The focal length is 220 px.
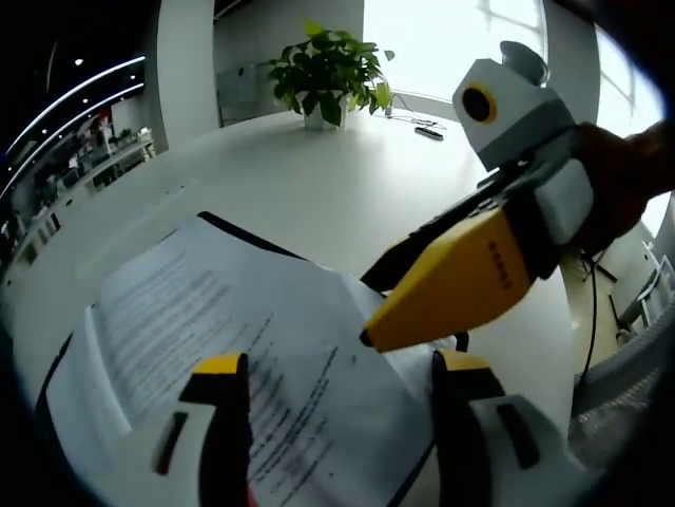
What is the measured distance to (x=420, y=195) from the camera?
0.285 metres

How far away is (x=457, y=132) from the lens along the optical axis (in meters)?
0.808

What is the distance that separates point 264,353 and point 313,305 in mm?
45

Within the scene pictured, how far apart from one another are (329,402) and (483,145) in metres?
0.179

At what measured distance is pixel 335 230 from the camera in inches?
8.72

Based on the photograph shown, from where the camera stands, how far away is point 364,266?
0.609 feet

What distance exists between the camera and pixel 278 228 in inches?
8.78

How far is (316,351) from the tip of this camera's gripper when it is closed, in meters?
0.017

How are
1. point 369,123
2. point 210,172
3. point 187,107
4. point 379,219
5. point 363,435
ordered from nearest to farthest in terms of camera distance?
point 363,435 < point 379,219 < point 210,172 < point 369,123 < point 187,107

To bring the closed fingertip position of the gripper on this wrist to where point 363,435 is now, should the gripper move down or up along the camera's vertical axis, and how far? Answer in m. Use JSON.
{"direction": "down", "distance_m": 0.031}

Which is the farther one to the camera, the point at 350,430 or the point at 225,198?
the point at 225,198

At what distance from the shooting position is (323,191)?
0.284m

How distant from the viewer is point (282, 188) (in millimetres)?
291

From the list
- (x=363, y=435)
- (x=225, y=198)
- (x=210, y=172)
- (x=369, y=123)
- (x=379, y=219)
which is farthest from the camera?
(x=369, y=123)

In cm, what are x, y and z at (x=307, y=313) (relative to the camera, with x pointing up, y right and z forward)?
(-3.8, -2.1, 13.8)

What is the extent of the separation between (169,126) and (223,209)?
98.72 inches

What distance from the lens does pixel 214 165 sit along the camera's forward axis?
39.1 cm

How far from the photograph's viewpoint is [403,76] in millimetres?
1559

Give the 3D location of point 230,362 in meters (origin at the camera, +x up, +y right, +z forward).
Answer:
(-0.051, -0.051, 0.086)

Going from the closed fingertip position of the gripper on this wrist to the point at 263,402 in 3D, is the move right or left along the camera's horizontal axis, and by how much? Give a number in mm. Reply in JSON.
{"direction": "left", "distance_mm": 45}

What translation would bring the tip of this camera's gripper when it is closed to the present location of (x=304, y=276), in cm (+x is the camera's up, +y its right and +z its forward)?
(4.2, -3.0, 4.6)

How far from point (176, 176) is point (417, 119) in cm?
106.1

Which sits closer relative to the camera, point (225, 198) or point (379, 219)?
point (379, 219)

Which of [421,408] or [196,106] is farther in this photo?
[196,106]

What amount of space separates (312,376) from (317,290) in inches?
2.37

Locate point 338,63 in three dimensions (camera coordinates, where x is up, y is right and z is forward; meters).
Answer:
(0.469, -0.005, 0.402)

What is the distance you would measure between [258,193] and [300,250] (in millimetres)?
135
